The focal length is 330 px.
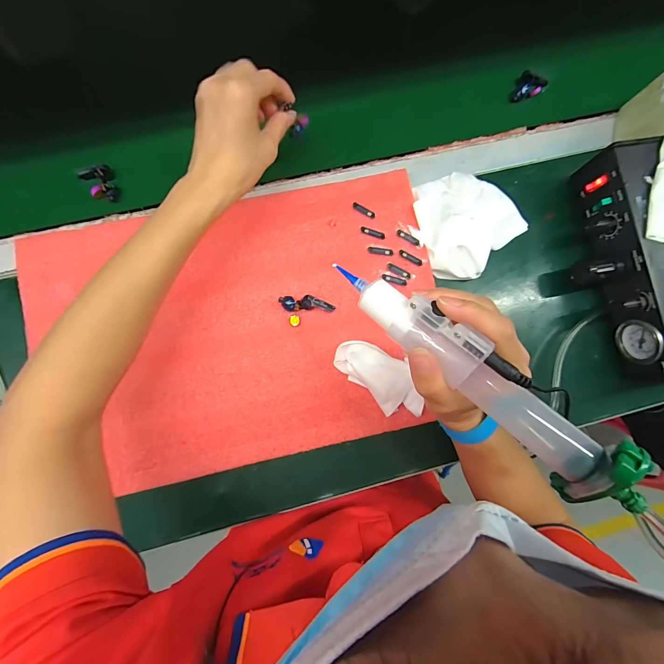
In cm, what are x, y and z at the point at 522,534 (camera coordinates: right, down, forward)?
(4.3, 4.6, 7.6)

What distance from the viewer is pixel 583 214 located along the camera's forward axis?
37.0 centimetres

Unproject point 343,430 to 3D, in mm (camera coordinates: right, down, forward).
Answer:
(11, 98, 332)

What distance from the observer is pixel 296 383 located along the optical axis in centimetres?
33.4

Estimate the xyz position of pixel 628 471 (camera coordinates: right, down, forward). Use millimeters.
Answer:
(137, 64, 154)

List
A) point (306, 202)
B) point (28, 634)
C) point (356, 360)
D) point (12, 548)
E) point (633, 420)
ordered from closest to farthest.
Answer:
1. point (28, 634)
2. point (12, 548)
3. point (356, 360)
4. point (306, 202)
5. point (633, 420)

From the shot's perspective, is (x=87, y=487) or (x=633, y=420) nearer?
(x=87, y=487)

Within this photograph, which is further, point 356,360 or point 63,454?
point 356,360

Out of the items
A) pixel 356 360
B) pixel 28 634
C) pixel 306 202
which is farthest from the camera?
pixel 306 202

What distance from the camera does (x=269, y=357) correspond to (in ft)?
1.107

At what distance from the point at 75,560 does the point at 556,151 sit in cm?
56.4

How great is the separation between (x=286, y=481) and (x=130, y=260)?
0.250 meters

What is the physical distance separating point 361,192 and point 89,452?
0.332m

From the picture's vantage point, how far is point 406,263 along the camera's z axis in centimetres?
35.1

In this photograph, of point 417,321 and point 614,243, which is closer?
point 417,321

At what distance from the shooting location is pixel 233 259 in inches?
13.53

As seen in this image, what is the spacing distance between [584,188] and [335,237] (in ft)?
0.905

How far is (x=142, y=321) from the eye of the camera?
25.3 cm

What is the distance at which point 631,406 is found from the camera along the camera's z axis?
0.361m

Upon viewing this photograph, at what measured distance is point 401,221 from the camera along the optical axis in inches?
13.94

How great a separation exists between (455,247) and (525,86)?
22.2 cm

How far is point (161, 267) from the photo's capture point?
0.808ft

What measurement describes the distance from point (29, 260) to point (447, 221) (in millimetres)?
422
